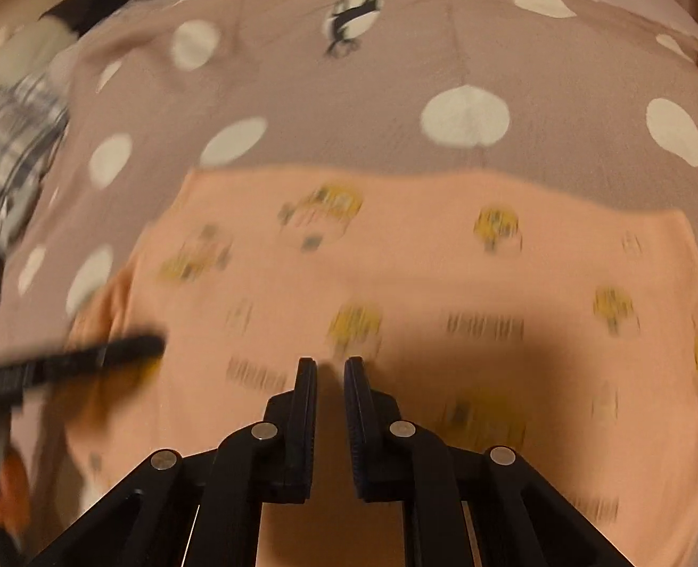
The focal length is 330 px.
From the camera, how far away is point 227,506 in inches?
1.98

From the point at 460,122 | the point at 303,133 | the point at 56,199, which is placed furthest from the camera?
the point at 56,199

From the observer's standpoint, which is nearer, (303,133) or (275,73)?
(303,133)

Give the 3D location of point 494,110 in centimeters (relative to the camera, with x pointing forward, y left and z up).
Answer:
(20.9, -11.3, 13.2)

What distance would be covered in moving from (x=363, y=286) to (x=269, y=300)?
1.75 inches

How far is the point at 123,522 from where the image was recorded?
4.4 cm

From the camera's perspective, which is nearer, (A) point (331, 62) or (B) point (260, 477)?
(B) point (260, 477)

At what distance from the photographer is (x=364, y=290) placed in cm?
14.0

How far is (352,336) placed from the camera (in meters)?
0.13

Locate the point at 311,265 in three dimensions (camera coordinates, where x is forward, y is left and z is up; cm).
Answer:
(15.4, 1.8, 0.8)

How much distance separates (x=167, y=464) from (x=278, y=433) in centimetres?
3.0

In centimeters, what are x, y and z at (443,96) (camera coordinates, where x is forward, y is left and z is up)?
(22.7, -7.9, 15.0)

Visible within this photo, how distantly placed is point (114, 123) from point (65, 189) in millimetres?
143

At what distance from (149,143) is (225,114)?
0.10 metres

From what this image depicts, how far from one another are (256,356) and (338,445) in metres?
0.05

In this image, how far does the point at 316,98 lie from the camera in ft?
0.88

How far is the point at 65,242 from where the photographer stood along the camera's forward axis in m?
0.28

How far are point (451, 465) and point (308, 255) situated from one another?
0.12 m

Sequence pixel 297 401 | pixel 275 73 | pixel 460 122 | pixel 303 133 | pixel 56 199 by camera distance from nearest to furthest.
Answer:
pixel 297 401, pixel 460 122, pixel 303 133, pixel 275 73, pixel 56 199

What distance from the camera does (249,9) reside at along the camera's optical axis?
0.910 ft

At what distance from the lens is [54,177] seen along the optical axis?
1.286 ft

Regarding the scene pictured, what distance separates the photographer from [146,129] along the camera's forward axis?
30.8 centimetres

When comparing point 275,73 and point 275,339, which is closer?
point 275,339
